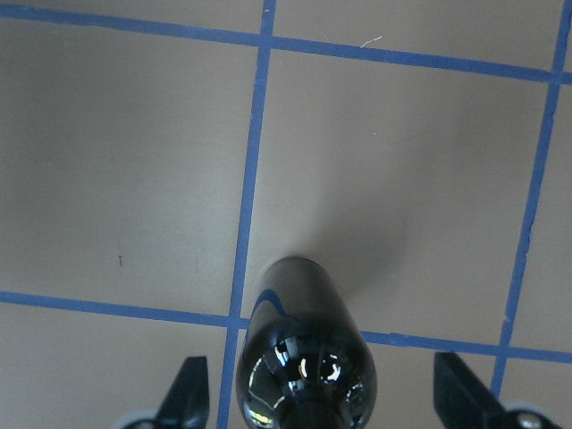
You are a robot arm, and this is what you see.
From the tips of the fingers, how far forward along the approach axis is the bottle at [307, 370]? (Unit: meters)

Estimated 0.029 meters.

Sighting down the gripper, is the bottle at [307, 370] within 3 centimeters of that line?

yes

